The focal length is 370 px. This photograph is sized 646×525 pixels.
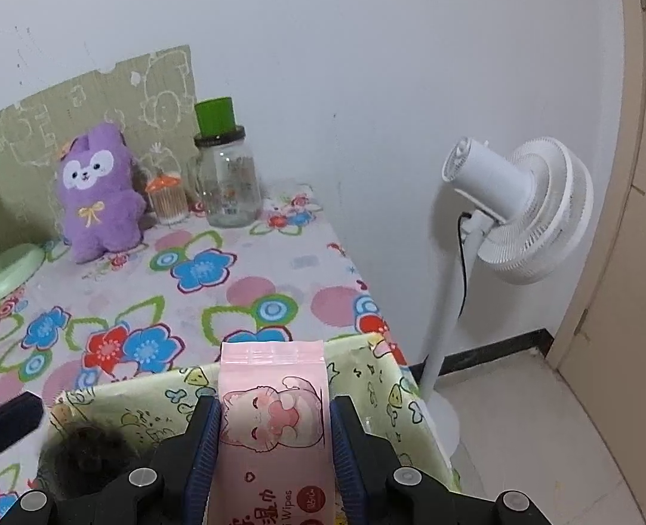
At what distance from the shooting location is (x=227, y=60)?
0.528 meters

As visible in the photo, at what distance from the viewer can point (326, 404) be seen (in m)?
0.116

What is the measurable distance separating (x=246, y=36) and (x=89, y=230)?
39.7 cm

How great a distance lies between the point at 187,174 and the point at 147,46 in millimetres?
243

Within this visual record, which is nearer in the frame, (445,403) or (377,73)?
(377,73)

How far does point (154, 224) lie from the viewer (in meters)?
0.564

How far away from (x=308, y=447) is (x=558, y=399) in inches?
52.29

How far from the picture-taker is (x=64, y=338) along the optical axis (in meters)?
0.343

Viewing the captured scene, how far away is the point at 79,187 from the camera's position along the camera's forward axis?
1.509 feet

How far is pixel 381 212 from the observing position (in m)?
0.753

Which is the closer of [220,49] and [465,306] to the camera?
[220,49]

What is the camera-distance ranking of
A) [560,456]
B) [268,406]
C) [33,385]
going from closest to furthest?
[268,406] < [33,385] < [560,456]

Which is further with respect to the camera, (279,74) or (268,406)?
(279,74)

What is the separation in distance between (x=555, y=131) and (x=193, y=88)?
2.623 ft

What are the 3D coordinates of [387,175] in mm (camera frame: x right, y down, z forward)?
(129, -173, 712)

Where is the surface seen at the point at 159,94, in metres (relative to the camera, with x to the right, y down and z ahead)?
(-0.258, -0.290, 0.525)

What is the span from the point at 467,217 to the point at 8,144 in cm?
84.9

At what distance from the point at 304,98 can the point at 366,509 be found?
0.630m

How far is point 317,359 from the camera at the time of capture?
130mm

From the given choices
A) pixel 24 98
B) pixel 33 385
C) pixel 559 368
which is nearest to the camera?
pixel 33 385

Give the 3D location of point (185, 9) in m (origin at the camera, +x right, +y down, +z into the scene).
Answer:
(-0.199, -0.419, 0.461)

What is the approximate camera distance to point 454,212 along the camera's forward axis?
795mm

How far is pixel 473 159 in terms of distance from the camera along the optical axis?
1.814ft
